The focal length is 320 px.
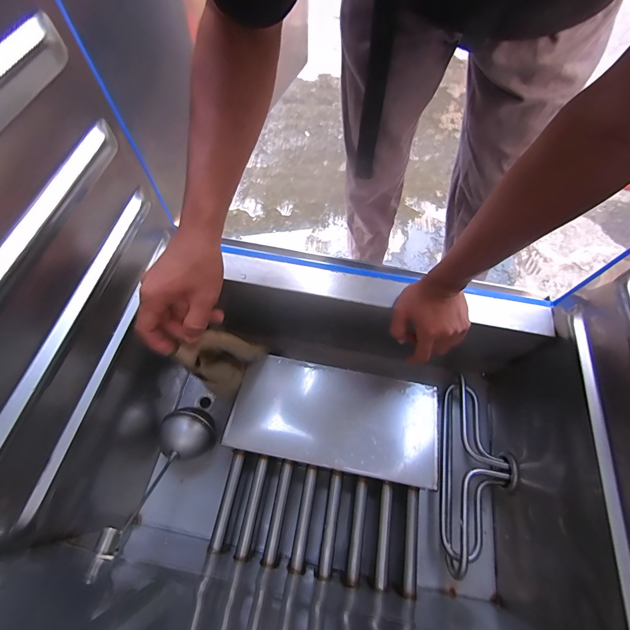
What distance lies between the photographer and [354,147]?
0.609 m

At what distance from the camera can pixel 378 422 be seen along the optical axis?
54.6cm

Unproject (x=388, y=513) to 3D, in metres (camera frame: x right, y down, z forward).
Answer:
(0.112, 0.301, 0.494)

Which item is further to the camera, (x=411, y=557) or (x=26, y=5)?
(x=411, y=557)

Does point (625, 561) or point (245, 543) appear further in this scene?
point (245, 543)

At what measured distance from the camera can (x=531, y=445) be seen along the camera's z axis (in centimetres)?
52.7

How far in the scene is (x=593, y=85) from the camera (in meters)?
0.251

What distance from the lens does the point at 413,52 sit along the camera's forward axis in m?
0.477

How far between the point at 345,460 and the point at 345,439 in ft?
0.102

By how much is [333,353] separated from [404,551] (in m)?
0.359

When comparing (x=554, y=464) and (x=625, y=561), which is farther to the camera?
(x=554, y=464)

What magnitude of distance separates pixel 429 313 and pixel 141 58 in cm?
66.8

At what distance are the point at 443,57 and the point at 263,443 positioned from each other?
0.674 meters

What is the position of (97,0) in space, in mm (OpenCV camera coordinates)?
(-321, -465, 480)

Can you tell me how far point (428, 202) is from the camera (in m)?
1.270

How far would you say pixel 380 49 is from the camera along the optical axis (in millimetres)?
460

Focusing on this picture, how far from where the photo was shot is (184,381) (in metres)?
0.635

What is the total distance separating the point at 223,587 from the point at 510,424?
0.536 m

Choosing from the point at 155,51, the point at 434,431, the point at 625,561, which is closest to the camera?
the point at 625,561

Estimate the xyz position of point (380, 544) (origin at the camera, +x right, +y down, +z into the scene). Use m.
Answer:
(0.097, 0.340, 0.481)

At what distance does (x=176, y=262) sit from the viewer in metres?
0.334

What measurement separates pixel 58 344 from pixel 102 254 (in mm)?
106

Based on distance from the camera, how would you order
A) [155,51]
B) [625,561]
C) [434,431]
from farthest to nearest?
[155,51] → [434,431] → [625,561]
